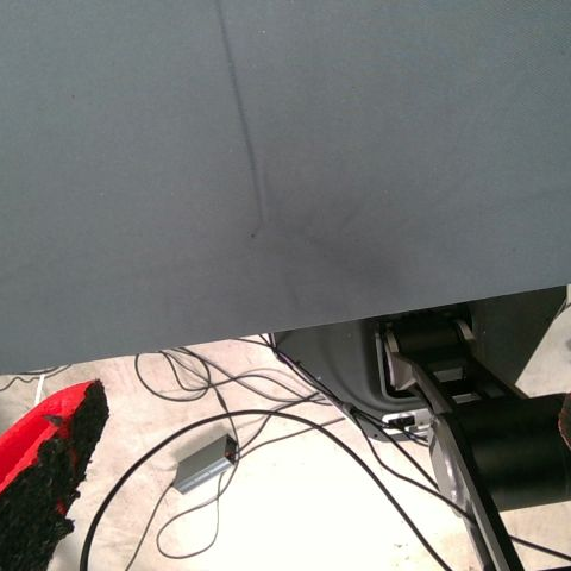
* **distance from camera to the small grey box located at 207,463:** 1.64 meters
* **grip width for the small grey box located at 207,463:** 0.11 meters
